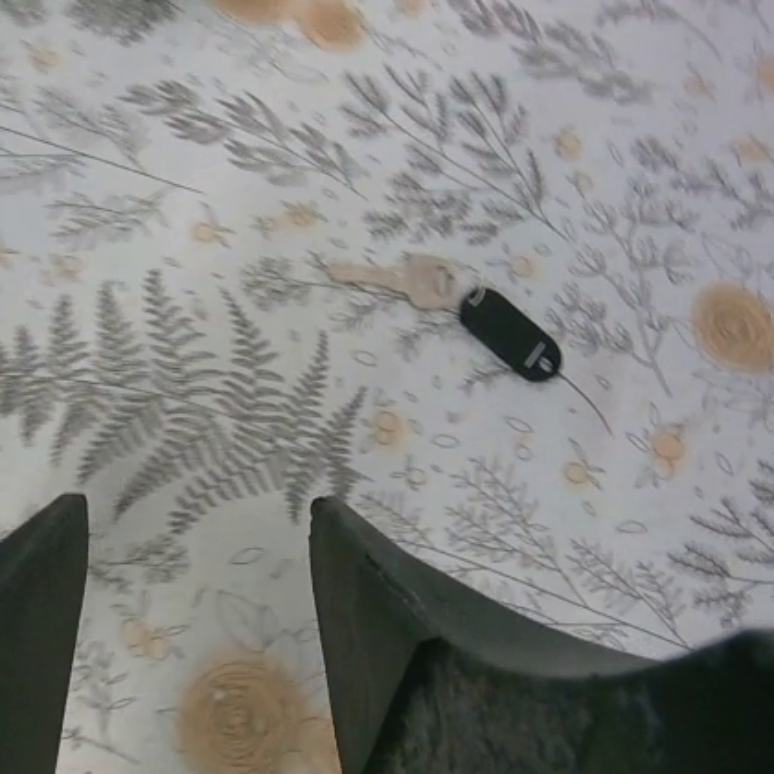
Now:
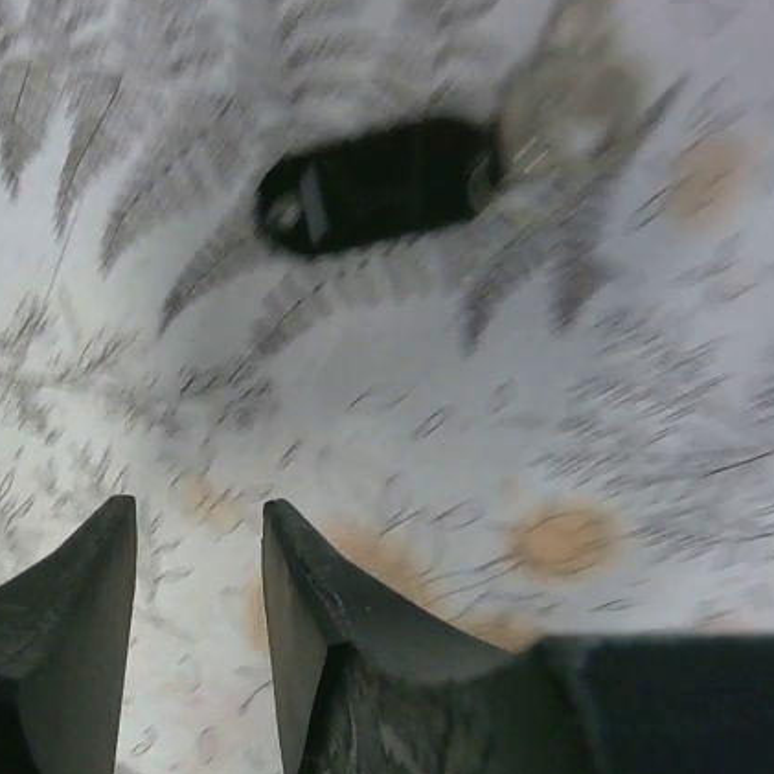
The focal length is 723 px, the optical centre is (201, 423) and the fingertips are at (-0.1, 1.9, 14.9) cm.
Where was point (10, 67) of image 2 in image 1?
[35, 378]
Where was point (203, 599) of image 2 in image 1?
[143, 722]
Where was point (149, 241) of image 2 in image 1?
[109, 467]
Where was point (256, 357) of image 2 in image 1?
[174, 534]
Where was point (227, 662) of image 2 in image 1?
out of view
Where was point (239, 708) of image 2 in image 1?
out of view
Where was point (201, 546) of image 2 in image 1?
[141, 674]
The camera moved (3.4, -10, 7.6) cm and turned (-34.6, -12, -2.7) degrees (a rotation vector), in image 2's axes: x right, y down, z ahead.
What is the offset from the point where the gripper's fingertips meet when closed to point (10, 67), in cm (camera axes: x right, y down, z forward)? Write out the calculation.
Same point in image 1: (35, 378)
Lens distortion: small
With the camera's turn undone = (35, 378) rotated by (34.6, 12, 2.7) degrees = (186, -144)
Disparity in y = -144 − 67 = -211 px
Pixels from centre = -144 − 423 = -567 px
Depth = (focal length × move down − pixels from centre × move ahead) ÷ disparity = (723 × (-10) − (-567) × 7.6) ÷ (-211) = (-7230 − (-4309.2)) ÷ (-211) = -2920.8 ÷ (-211) = 13.8 cm
Right of the camera = (x − centre x) × depth ÷ focal length = (10 − 201) × 13.8 ÷ 723 = -3.6 cm
Down from the camera = (y − centre y) × depth ÷ focal length = (67 − 423) × 13.8 ÷ 723 = -6.8 cm
From the fingertips = (right, down, depth) − fingertips = (-3.6, -6.8, 13.8) − (-0.1, 1.9, 14.9) = (-3.5, -8.7, -1.1) cm
Is that point where the fingertips would close? no
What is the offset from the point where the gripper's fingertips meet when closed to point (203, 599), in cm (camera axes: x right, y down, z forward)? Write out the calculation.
Same point in image 1: (143, 722)
Lens distortion: small
With the camera's turn undone = (143, 722) rotated by (34.6, 12, 2.7) degrees = (296, 267)
Disparity in y = 267 − 599 = -332 px
Pixels from centre = 267 − 423 = -156 px
Depth = (focal length × move down − pixels from centre × move ahead) ÷ disparity = (723 × (-10) − (-156) × 7.6) ÷ (-332) = (-7230 − (-1185.6)) ÷ (-332) = -6044.4 ÷ (-332) = 18.2 cm
Right of the camera = (x − centre x) × depth ÷ focal length = (203 − 201) × 18.2 ÷ 723 = 0.1 cm
Down from the camera = (y − centre y) × depth ÷ focal length = (599 − 423) × 18.2 ÷ 723 = 4.4 cm
From the fingertips = (right, down, depth) − fingertips = (0.1, 4.4, 18.2) − (-0.1, 1.9, 14.9) = (0.2, 2.5, 3.3) cm
Is that point where the fingertips would close? no
